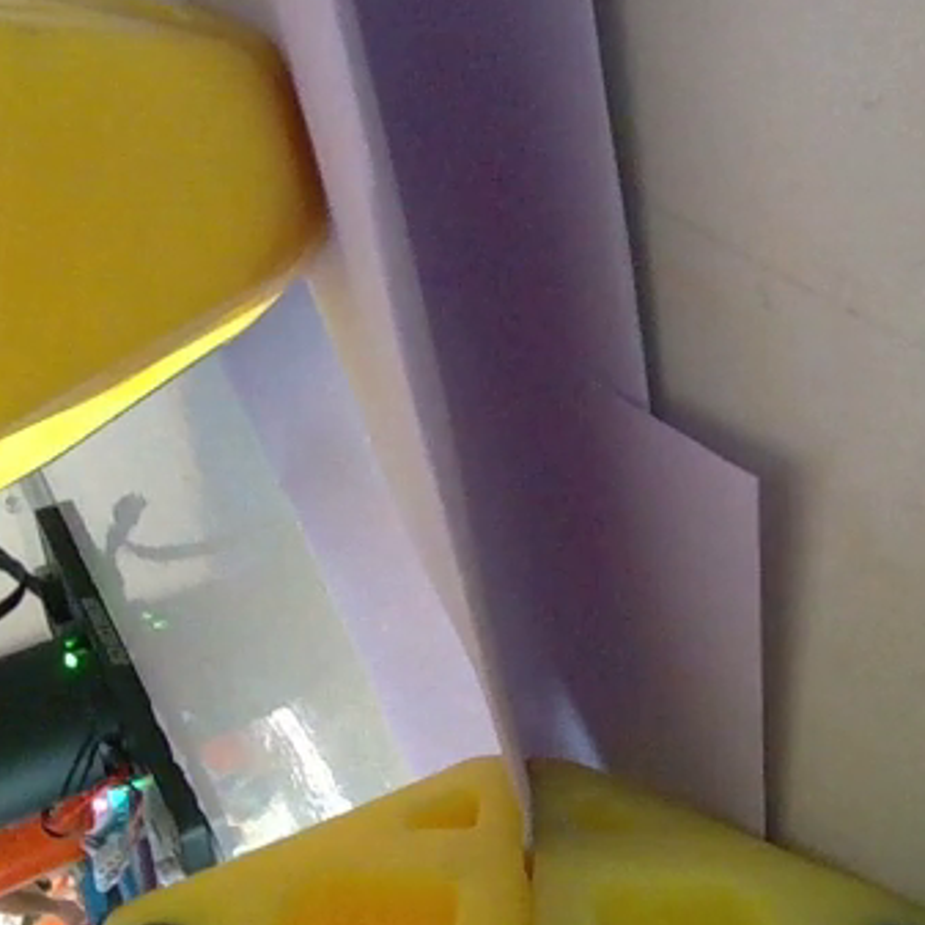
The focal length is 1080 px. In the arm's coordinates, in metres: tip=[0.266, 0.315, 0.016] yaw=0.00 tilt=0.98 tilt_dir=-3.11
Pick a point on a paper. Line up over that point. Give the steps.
Paper: pixel (470, 174)
Where the gripper would land: (604, 771)
Error right in the image ≈ -0.011 m
Error up in the image ≈ 0.053 m
Image right, in the arm's axes = (cos(yaw), sin(yaw)) = (cos(0.00), sin(0.00)) = (1.000, 0.000)
Image up, in the arm's axes = (-sin(yaw), cos(yaw)) = (0.000, 1.000)
Move = error right × image right + error up × image up = -0.011 × (1.000, 0.000) + 0.053 × (0.000, 1.000) = (-0.011, 0.053) m
Goal = tip + move = (0.266, 0.315) + (-0.011, 0.053) = (0.255, 0.368) m
Distance to move = √((-0.011)² + 0.053²) = 0.054 m
Lined up to begin with (within 0.02 m)? 0.054 ≥ 0.02, so no
